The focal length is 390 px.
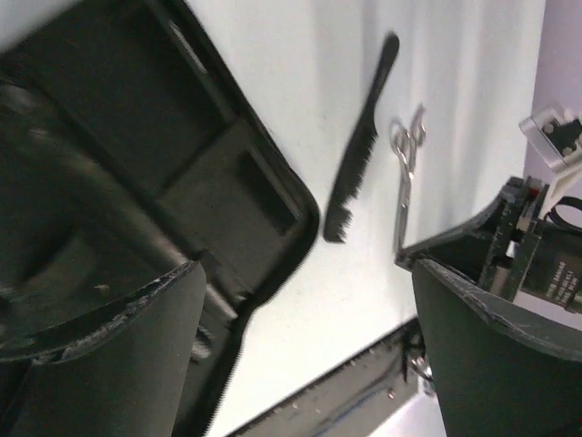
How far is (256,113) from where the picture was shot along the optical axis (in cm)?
28.5

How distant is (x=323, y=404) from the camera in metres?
0.399

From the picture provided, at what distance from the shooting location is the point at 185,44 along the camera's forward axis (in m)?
0.230

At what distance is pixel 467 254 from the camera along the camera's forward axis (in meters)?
0.296

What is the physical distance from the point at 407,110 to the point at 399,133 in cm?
2.7

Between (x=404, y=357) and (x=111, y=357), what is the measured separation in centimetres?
47.3

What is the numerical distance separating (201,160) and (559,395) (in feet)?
0.747

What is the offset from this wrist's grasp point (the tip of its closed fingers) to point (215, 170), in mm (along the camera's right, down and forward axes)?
(-56, -51, 112)

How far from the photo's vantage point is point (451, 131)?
47.3 centimetres

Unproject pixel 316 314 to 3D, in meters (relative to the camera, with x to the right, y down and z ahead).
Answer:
(0.025, 0.091, 0.371)

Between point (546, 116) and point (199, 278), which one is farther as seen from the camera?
point (546, 116)

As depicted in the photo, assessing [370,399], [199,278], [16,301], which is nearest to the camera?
[199,278]

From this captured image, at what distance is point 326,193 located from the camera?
348 mm

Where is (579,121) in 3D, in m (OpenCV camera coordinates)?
(0.173, -0.058, 0.224)

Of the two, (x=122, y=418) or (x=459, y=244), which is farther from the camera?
(x=459, y=244)

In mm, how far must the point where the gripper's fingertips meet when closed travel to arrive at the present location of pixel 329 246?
217

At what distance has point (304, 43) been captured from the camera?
0.300m

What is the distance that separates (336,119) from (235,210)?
12.7 centimetres

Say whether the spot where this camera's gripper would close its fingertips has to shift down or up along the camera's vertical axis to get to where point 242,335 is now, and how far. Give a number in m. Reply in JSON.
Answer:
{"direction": "down", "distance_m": 0.068}

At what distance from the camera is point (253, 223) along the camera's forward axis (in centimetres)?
29.1

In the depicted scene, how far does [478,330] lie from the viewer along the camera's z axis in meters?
0.088

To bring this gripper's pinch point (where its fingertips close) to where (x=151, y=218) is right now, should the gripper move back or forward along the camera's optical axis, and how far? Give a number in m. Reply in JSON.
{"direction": "forward", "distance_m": 0.090}

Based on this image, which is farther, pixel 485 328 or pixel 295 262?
pixel 295 262

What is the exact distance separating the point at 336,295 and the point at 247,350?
108 mm

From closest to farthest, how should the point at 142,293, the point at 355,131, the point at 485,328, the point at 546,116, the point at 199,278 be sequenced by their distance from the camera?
1. the point at 485,328
2. the point at 142,293
3. the point at 199,278
4. the point at 546,116
5. the point at 355,131

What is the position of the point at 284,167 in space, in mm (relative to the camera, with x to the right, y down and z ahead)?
(-5, -38, 295)

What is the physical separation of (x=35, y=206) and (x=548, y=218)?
31.9cm
